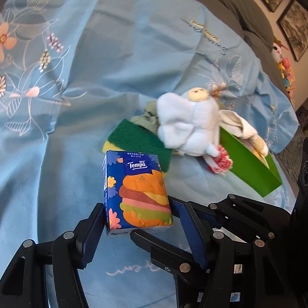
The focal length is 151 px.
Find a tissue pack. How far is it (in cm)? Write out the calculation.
Pixel: (138, 192)
Endpoints: (103, 193), (164, 184)
Span in the image = sqrt((164 - 103)**2 + (193 - 184)**2) = 62 px
True span ~ 5.1 cm
Distance = focal length * true span / span in the image = 151 * 5.1 / 62 = 12.4 cm
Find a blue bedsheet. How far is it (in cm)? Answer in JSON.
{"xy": [36, 170], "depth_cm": 14.6}
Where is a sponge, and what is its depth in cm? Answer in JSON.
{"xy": [138, 139], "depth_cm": 20.7}
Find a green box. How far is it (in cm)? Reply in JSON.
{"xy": [255, 168], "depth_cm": 27.0}
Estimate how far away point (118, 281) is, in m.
0.116
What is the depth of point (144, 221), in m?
0.103
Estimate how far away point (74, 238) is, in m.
0.072
